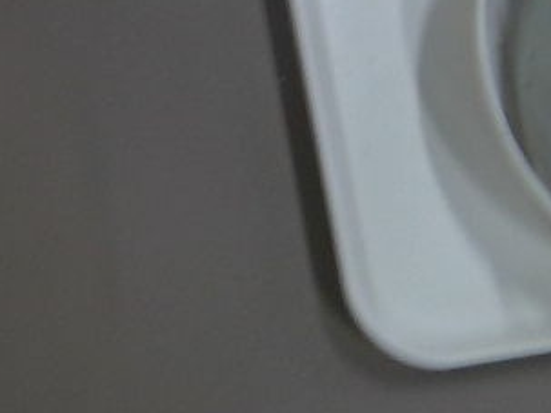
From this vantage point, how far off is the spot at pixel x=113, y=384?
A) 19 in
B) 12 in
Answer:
B) 12 in
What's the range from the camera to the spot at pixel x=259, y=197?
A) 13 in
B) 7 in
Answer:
A) 13 in
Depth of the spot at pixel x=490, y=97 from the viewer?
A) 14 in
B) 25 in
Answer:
A) 14 in
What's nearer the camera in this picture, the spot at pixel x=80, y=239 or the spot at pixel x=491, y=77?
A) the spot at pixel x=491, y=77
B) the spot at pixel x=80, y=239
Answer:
B) the spot at pixel x=80, y=239
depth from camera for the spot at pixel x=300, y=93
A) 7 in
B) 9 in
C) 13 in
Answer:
C) 13 in
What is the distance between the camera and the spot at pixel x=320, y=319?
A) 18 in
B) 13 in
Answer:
B) 13 in
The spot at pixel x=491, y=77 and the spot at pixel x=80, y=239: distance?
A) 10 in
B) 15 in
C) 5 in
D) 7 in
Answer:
D) 7 in
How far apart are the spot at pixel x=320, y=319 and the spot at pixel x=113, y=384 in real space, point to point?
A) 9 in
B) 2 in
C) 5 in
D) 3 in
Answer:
D) 3 in
